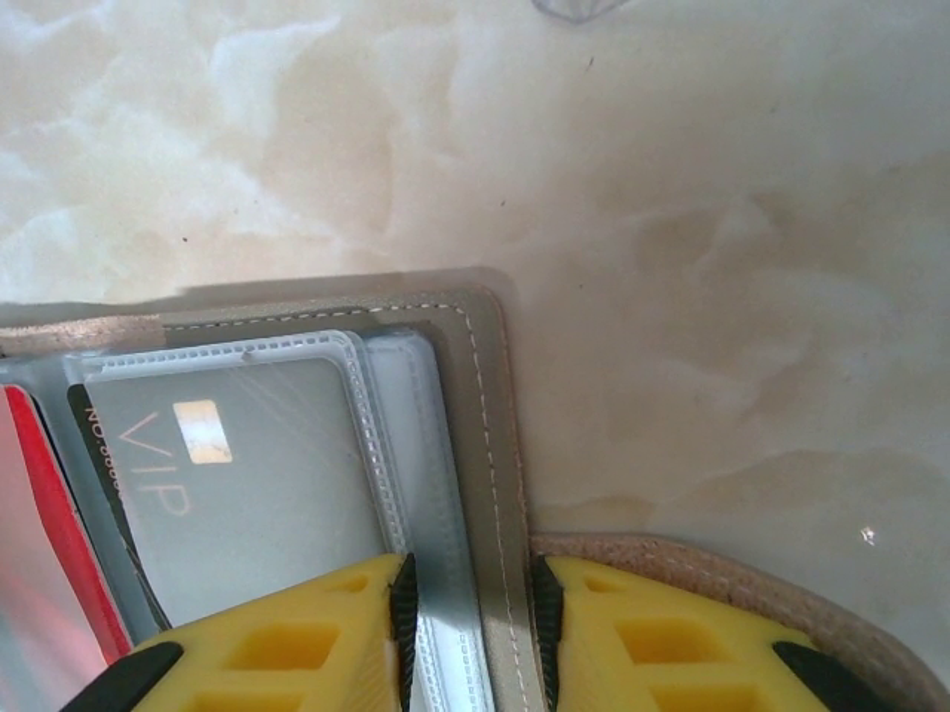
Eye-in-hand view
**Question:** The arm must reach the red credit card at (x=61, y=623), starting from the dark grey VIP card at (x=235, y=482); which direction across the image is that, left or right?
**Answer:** left

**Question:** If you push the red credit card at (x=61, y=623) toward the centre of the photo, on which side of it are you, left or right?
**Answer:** left

